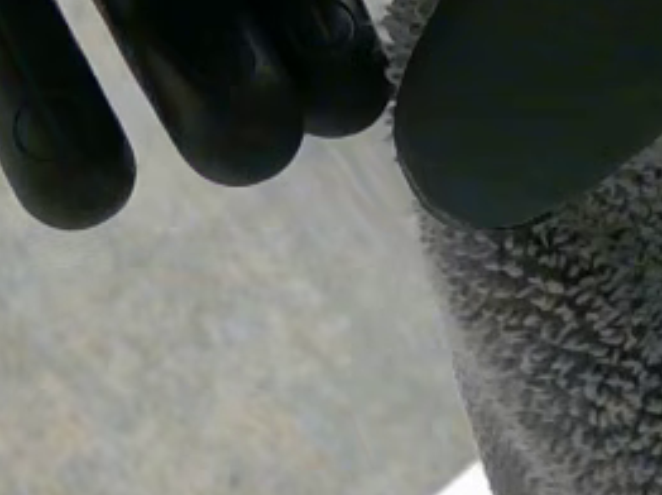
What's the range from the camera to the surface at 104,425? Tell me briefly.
67.8 centimeters from the camera.
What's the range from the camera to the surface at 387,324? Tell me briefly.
72.9 centimeters from the camera.
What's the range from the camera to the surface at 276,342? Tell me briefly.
70.8 centimeters from the camera.
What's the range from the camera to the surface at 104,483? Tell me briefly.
67.7 centimeters from the camera.
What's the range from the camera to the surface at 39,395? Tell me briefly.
66.9 centimeters from the camera.
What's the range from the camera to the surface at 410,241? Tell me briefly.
73.7 centimeters from the camera.
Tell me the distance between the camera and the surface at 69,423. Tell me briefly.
Around 67.3 centimeters.
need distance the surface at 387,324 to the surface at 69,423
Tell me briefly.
Best guess: 23.1 centimeters.
